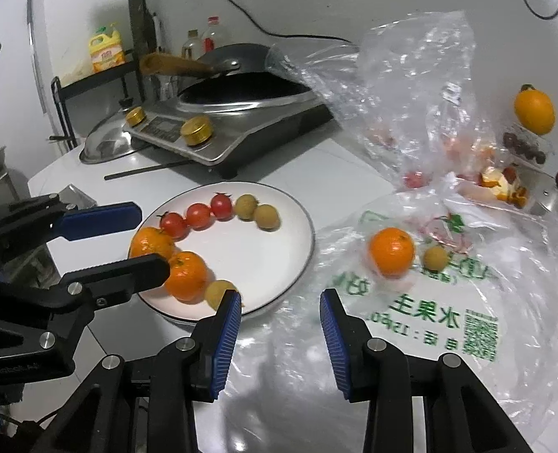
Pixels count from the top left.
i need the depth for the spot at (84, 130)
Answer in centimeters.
Roughly 87.1 centimeters.
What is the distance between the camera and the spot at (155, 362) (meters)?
Roughly 0.064 meters.
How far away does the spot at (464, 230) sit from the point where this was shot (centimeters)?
Roughly 21.5 centimeters.
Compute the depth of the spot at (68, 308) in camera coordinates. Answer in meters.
Roughly 0.071 meters.
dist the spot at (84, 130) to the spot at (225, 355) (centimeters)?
Roughly 128.0 centimeters.
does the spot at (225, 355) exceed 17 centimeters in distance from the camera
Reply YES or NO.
NO.
